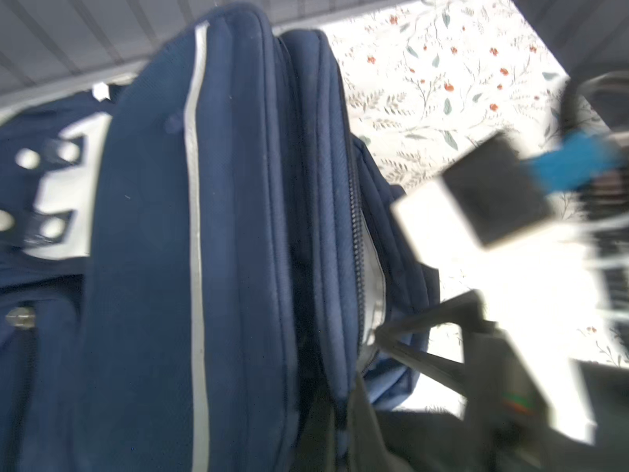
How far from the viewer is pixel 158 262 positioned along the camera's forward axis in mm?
139

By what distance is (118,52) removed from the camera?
0.399m

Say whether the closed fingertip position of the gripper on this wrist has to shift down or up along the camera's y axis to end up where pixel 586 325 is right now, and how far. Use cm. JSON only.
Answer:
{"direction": "down", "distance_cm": 5.3}

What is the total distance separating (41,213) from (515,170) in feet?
1.060

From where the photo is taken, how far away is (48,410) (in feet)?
0.631

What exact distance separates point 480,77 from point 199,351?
506mm

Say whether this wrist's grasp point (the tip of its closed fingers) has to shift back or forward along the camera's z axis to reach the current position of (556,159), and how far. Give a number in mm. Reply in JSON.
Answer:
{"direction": "back", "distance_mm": 17}

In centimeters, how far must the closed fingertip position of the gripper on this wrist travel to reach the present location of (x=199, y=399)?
6.0

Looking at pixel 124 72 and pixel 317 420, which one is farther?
pixel 124 72

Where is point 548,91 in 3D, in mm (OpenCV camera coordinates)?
(380, -220, 395)

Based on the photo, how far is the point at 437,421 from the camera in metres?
0.090

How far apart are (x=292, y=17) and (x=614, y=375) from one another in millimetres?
539

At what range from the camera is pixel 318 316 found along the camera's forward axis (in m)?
0.083

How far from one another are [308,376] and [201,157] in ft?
0.308

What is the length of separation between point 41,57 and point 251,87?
17.62 inches

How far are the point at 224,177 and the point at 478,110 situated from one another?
0.422 m

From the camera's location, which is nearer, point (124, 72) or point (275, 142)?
point (275, 142)

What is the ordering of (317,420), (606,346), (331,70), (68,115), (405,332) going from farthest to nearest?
(606,346) > (68,115) > (405,332) > (331,70) > (317,420)

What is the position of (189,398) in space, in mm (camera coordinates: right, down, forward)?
(-53, 65, 119)

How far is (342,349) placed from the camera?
0.078 m

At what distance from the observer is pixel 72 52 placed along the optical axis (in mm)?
382

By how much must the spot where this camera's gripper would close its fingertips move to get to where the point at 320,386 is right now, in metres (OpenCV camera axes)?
(-0.006, -0.006, -0.009)

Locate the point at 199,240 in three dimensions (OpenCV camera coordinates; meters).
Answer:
(-0.047, 0.002, 0.115)

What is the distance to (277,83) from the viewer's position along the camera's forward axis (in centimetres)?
10.8

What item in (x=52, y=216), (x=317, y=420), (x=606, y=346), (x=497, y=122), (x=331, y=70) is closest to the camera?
(x=317, y=420)

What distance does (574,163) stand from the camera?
0.074 m

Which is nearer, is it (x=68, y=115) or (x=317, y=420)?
(x=317, y=420)
